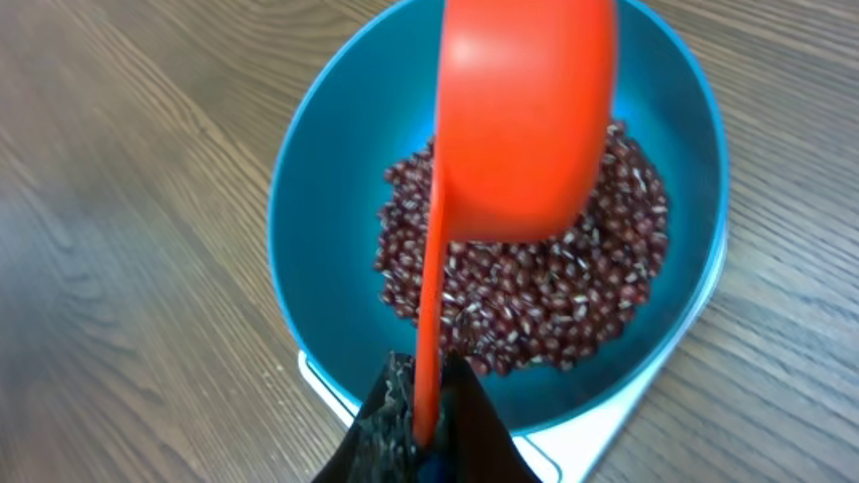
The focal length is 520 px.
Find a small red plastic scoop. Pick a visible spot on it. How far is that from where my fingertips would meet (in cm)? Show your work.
Where the fingertips would meet: pixel (439, 383), depth ≈ 9.5 cm
Small red plastic scoop: pixel (529, 36), depth ≈ 9.1 cm
Ahead = object depth − fingertip depth = 9.1 − 9.5 = -0.4 cm
Right of the fingertips ≈ 1.6 cm
Down from the fingertips ≈ -6.2 cm
Straight-line distance = √(ahead² + right² + down²) = √((-0.4)² + 1.6² + (-6.2)²) = 6.4 cm
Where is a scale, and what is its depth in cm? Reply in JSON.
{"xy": [564, 448], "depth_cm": 21.3}
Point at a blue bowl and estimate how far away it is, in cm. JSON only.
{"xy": [365, 116], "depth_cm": 23.8}
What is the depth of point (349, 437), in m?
0.064
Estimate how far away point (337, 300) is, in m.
0.217
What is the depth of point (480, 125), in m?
0.092
